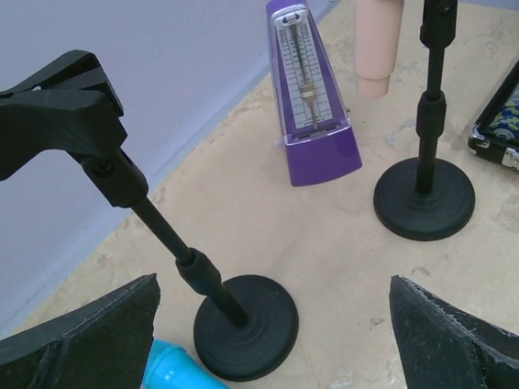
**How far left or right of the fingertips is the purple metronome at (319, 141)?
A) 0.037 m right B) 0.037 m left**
A) 0.037 m right

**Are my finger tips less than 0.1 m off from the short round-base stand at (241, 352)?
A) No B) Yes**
A) No

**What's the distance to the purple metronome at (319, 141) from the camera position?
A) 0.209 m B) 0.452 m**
B) 0.452 m

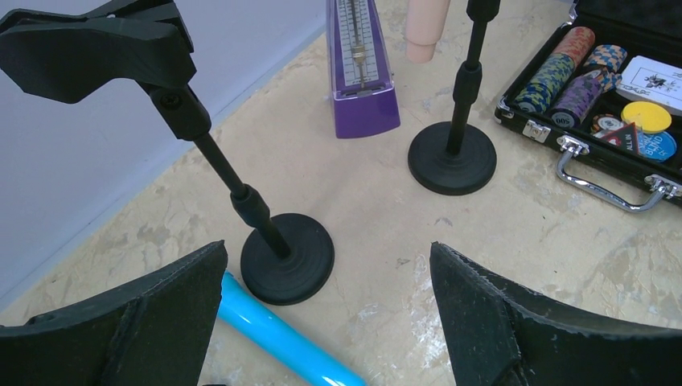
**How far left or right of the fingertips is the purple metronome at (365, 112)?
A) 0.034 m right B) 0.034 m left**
A) 0.034 m right

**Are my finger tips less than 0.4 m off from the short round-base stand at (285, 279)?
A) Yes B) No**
A) Yes

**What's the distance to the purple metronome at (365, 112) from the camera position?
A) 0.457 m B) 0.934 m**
A) 0.457 m

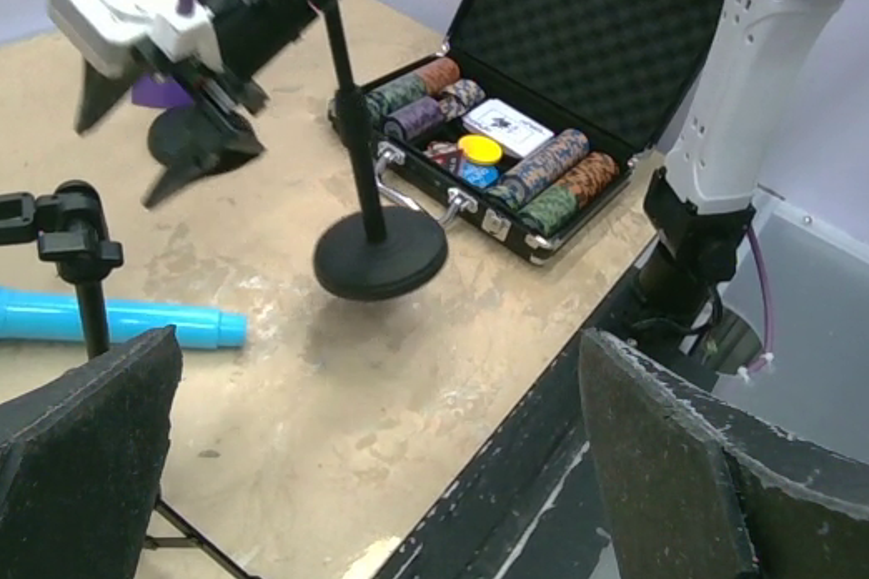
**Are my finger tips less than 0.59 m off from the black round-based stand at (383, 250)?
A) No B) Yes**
B) Yes

